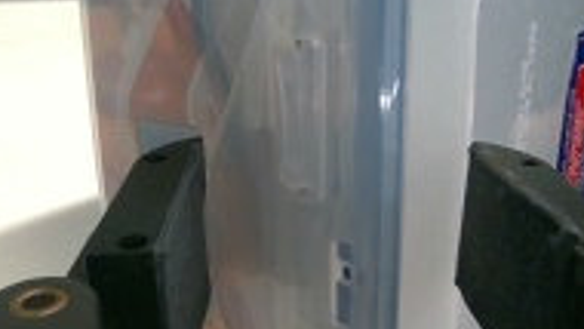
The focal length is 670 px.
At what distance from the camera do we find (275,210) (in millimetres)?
124

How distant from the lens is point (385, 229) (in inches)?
4.28

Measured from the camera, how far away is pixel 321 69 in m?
0.106

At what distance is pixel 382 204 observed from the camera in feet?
0.349

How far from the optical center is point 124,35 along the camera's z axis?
0.148 m

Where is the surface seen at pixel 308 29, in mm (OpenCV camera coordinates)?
(3, -21, 107)

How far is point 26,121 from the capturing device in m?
0.447

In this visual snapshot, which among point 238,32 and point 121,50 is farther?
point 121,50

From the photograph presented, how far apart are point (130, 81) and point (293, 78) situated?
0.055m

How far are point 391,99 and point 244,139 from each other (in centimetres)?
3.4

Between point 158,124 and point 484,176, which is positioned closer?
point 484,176

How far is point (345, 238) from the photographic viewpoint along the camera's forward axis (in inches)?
4.43

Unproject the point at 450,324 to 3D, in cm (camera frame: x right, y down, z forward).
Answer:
(3.8, 3.9, 15.8)

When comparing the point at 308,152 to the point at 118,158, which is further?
the point at 118,158

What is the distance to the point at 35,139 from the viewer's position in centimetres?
44.0

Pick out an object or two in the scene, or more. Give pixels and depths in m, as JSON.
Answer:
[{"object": "container", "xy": [379, 152], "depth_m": 0.104}]

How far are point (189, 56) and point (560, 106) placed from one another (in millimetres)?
121
